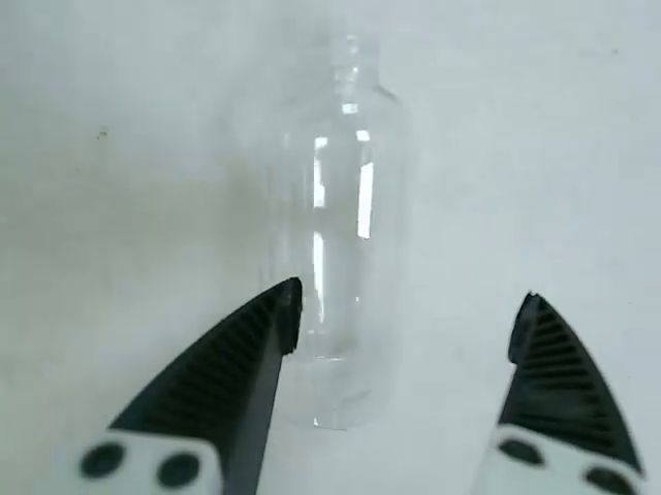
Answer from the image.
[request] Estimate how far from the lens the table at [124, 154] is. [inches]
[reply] 5.8 in.
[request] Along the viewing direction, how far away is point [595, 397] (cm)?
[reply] Looks like 9.0 cm.
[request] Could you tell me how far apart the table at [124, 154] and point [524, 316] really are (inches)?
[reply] About 5.0 in, straight-line.
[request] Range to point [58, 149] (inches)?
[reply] 5.7 in or so.
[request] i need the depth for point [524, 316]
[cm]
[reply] Roughly 11.9 cm from the viewpoint.
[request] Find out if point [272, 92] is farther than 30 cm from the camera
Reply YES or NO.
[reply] NO
